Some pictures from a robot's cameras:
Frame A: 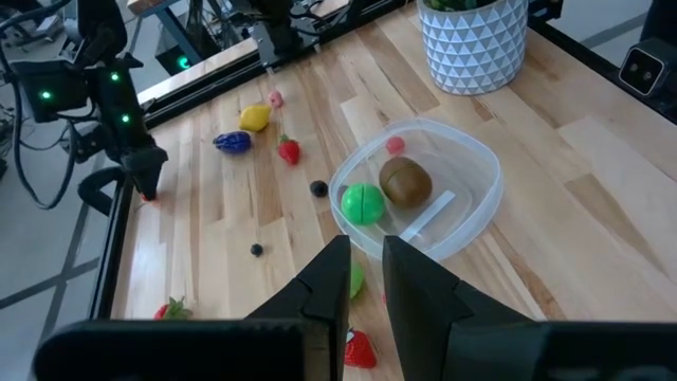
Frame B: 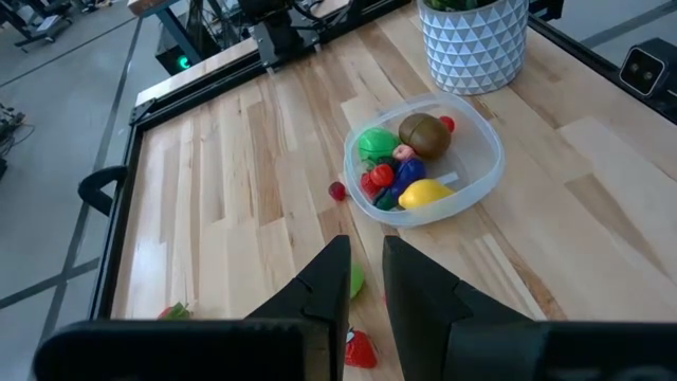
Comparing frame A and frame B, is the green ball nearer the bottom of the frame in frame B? No.
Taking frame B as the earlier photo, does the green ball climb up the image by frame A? No.
